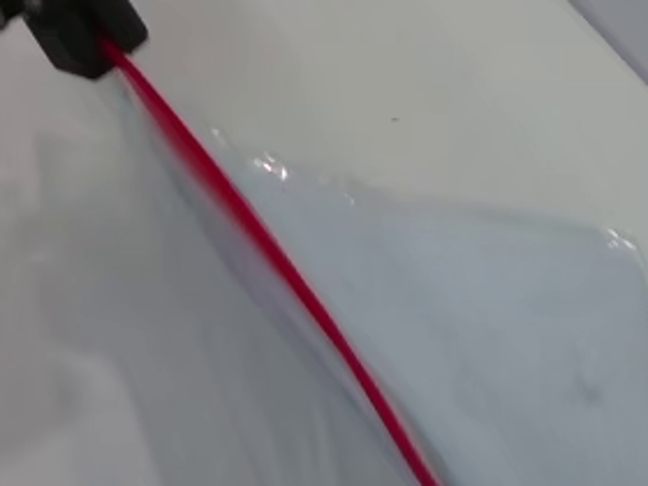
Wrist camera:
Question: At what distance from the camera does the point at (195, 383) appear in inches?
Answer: 15.0 inches

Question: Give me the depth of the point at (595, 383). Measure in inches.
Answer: 16.4 inches

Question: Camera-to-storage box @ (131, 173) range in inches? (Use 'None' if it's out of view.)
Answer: None

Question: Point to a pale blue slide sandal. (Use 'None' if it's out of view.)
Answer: None

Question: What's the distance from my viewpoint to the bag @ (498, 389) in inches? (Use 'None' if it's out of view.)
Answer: 15.9 inches

